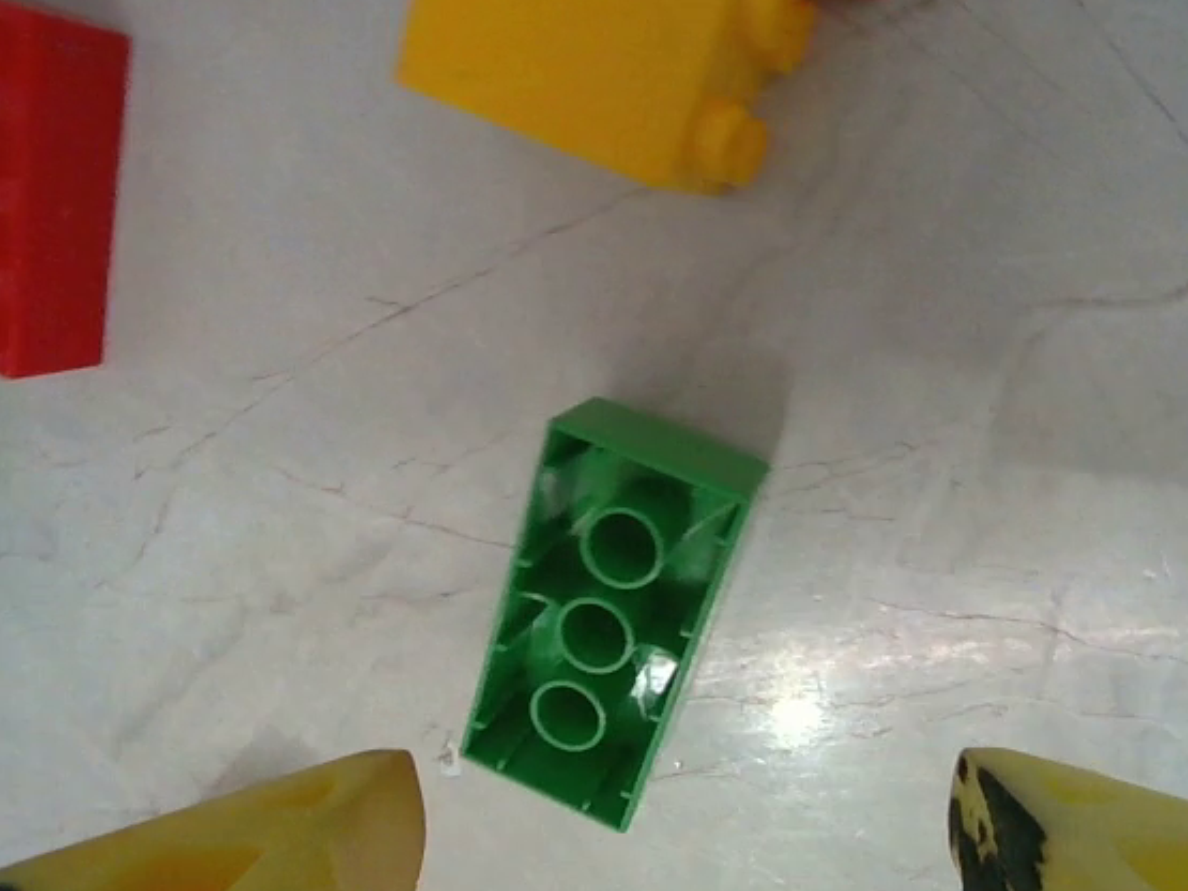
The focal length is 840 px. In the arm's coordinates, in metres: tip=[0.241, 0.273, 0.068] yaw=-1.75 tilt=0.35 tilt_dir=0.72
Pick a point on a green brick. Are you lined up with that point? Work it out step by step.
Green brick: pixel (613, 613)
Going straight down, the gripper lands at: (770, 602)
Gap right in the image ≈ -0.020 m
Gap up in the image ≈ 0.005 m
Image right, in the arm's axes = (cos(yaw), sin(yaw)) = (cos(-1.75), sin(-1.75)) = (-0.178, -0.984)
Image up, in the arm's axes = (-sin(yaw), cos(yaw)) = (0.984, -0.178)
Move = gap right * image right + gap up * image up = -0.020 * (-0.178, -0.984) + 0.005 * (0.984, -0.178) = (0.008, 0.019) m
New position = tip + move = (0.241, 0.273) + (0.008, 0.019) = (0.249, 0.292) m
Distance to move = sqrt(0.008^2 + 0.019^2) = 0.021 m
Lined up (within 0.02 m)? 0.021 >= 0.02, so no
